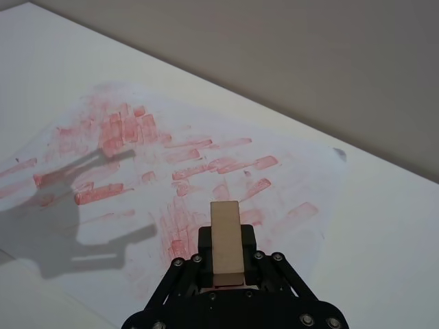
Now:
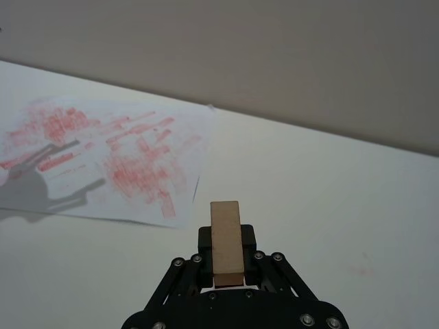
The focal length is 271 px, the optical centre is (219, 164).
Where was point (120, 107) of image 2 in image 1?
[202, 120]
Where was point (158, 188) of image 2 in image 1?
hidden
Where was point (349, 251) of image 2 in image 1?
out of view
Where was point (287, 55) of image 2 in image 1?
out of view
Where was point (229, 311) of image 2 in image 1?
on the gripper
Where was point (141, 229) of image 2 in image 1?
out of view
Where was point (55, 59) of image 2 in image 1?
[137, 36]
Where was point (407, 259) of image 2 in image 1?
out of view
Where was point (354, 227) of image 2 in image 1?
out of view
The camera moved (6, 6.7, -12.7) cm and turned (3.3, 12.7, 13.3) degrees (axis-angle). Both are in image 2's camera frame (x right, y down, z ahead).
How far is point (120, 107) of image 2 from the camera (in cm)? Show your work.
In image 1: (202, 120)
Lens distortion: small
Corrected for the turn = (202, 120) rotated by (-3.3, -12.7, -13.3) degrees = (132, 147)
Shift in y = 147 - 107 = 40 px
Pixels from centre = 147 - 164 = -17 px
Depth = (focal length · move down - pixels from centre · move ahead) / shift = (271 · 6.7 - (-17) · (-12.7)) / 40 = (1815.7 - 215.9) / 40 = 1599.8 / 40 = 40.0 cm
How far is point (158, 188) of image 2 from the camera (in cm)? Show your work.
In image 1: hidden, so can't triangulate
Estimated depth ≈ 30.1 cm
